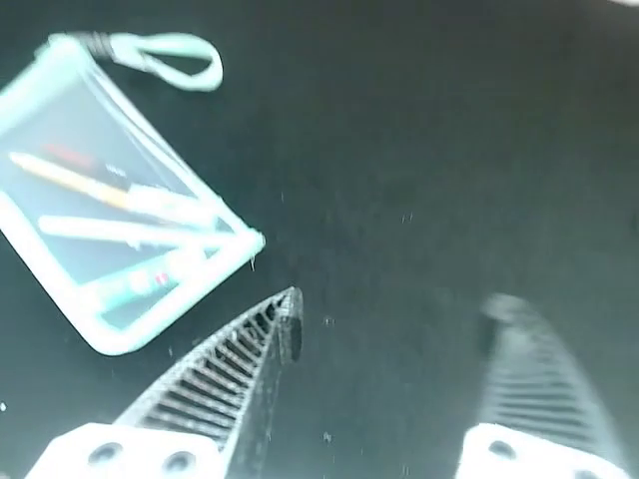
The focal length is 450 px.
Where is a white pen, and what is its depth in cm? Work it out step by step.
Position in the image: (70, 227)
Endpoints: (38, 223), (223, 245)
Size in the image = √((223 - 38)² + (245 - 223)²) = 186 px
Real size ≈ 13.8 cm
Distance = focal length × real size / size in the image = 450 × 13.8 / 186 = 33.4 cm
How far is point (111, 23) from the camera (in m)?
0.387
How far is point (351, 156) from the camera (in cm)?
35.8
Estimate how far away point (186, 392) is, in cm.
9.4
